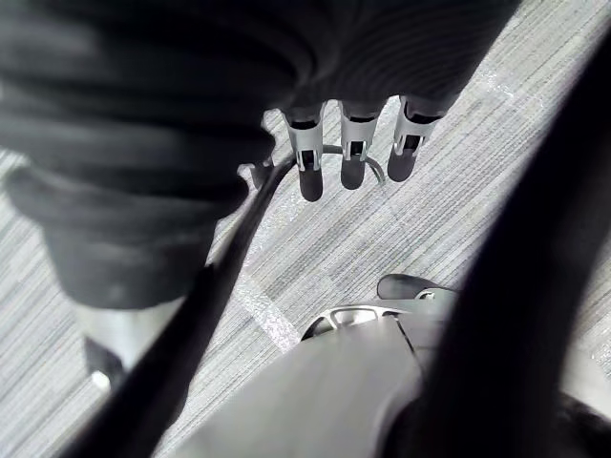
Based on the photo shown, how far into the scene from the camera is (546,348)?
5.36 inches

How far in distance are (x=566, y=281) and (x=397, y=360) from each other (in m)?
0.090

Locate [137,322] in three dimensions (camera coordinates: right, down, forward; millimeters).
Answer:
(-38, 20, 69)

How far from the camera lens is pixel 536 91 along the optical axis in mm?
493

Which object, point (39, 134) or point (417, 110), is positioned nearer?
point (39, 134)

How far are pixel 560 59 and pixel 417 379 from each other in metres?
0.646

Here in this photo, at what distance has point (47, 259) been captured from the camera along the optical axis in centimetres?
72.3

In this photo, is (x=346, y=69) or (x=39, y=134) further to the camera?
(x=346, y=69)

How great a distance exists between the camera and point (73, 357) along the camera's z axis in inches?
26.95

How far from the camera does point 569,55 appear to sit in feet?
1.581

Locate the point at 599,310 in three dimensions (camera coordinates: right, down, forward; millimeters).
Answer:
(518, 120, 484)

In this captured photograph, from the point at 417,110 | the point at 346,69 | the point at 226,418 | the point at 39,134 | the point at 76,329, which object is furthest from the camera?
the point at 76,329

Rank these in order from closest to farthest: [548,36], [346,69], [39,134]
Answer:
[39,134] → [346,69] → [548,36]

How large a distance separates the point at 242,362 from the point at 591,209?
588 millimetres

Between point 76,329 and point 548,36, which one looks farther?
point 76,329

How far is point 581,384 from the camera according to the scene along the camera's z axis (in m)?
0.166

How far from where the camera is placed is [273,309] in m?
0.574

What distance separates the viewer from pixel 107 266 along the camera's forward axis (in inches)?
2.37

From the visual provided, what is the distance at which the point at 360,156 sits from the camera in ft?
0.542

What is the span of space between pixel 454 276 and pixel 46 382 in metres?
0.956

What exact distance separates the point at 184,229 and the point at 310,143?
0.106 meters

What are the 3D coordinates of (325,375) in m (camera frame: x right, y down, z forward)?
(0.017, 0.086, 0.184)

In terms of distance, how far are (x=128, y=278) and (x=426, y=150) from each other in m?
0.569
